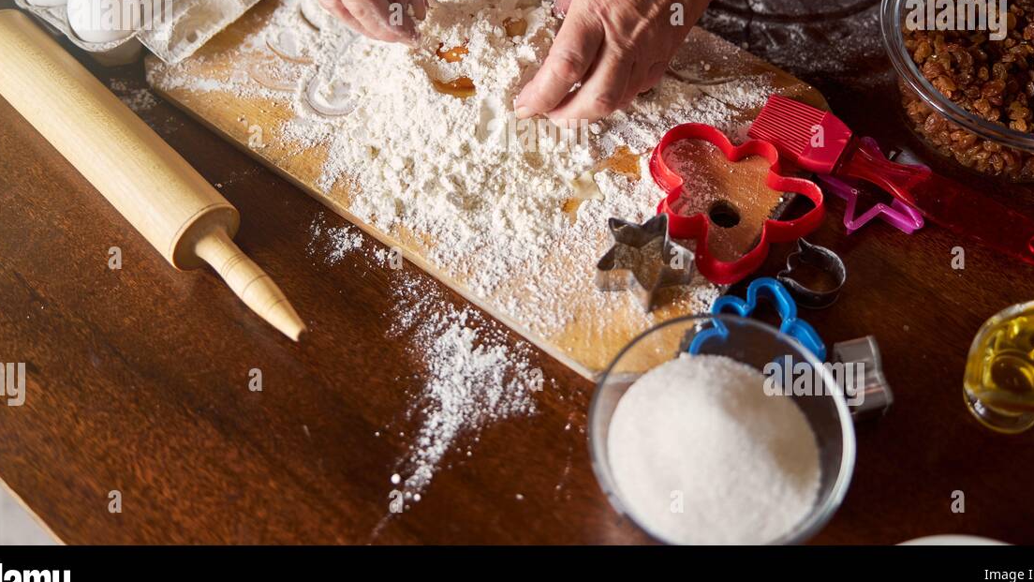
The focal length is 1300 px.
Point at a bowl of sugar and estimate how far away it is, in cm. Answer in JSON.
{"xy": [720, 434], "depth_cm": 62.9}
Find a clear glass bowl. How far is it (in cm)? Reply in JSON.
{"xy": [743, 351], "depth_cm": 69.1}
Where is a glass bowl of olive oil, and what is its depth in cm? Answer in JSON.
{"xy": [1029, 361], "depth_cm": 68.9}
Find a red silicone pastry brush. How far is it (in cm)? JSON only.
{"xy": [901, 182], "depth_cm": 76.1}
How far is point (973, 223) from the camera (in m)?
0.751
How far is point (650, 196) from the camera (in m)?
0.781
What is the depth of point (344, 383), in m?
0.719
